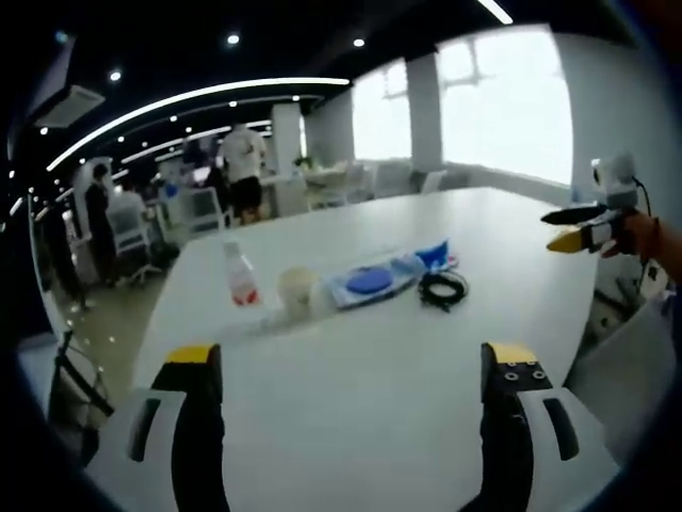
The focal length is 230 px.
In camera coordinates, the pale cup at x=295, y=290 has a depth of 15in.
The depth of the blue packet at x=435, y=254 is 22in.
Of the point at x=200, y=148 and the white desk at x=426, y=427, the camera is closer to the white desk at x=426, y=427.
